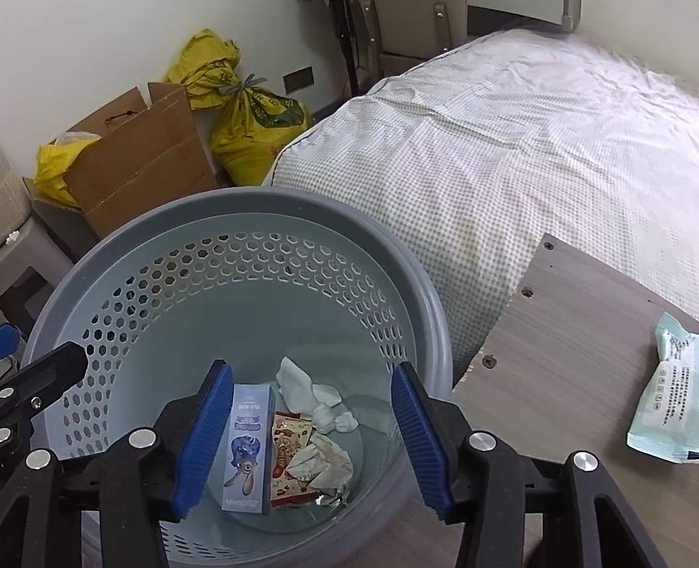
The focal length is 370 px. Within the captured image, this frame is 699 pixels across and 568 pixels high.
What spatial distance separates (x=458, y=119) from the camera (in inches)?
20.86

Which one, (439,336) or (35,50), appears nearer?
(439,336)

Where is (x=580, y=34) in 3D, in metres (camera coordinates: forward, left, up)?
(0.985, -0.948, 0.960)

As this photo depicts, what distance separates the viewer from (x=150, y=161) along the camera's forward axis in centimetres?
80.8

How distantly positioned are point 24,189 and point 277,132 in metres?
0.809

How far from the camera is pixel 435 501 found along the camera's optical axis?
0.071 m

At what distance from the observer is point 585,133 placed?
0.502 metres

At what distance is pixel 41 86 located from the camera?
26.24 inches

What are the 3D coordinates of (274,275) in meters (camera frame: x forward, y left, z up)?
(0.310, 0.063, 0.008)

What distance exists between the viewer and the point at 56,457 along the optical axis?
5.9cm

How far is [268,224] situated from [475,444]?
0.757ft

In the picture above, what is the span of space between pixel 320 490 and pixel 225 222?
0.848 ft

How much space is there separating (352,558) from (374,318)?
165 millimetres

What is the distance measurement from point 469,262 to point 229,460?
326mm

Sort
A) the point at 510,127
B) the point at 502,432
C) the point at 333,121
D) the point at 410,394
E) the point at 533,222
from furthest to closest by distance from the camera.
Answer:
1. the point at 333,121
2. the point at 510,127
3. the point at 533,222
4. the point at 502,432
5. the point at 410,394

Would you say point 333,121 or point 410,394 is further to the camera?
point 333,121

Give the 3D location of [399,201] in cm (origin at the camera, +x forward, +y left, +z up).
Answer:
(41.9, -5.9, 9.6)

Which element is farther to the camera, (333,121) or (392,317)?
(333,121)

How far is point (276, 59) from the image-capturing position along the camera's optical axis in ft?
4.184

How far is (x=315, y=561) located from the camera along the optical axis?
0.113m

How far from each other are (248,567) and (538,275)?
22.8cm

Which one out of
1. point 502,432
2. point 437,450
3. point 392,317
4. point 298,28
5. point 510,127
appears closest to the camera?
point 437,450

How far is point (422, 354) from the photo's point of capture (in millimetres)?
177
